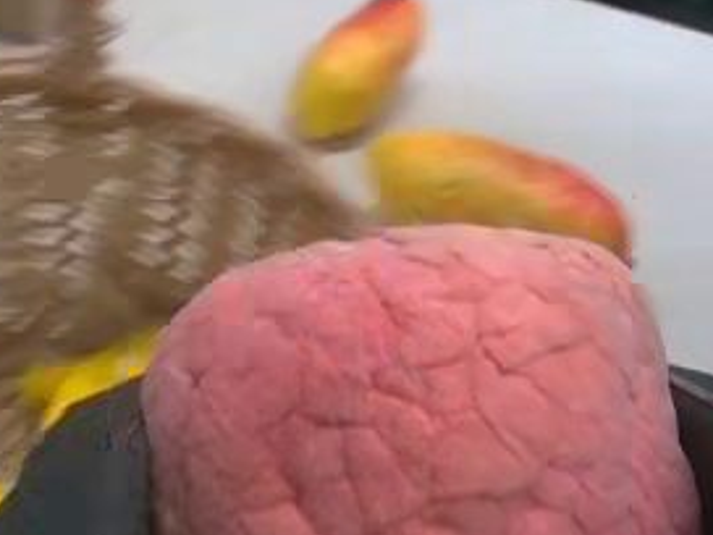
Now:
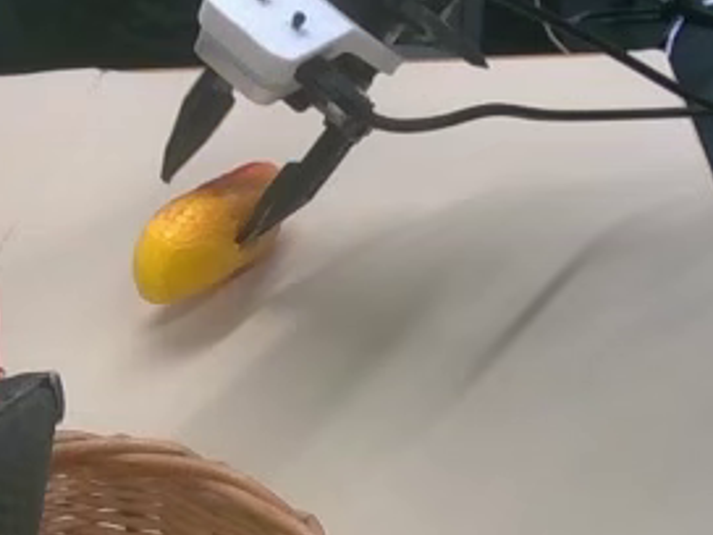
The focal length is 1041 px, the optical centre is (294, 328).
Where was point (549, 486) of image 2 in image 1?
hidden
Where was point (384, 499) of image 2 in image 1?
hidden
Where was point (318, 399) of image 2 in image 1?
hidden
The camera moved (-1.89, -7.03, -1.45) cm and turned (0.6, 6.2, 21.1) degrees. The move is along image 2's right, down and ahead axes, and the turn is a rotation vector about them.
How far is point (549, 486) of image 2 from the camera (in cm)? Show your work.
Match in image 1: hidden, so can't triangulate
Depth ≈ 40.7 cm
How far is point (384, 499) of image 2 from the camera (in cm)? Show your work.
Match in image 1: hidden, so can't triangulate
Depth ≈ 40.8 cm
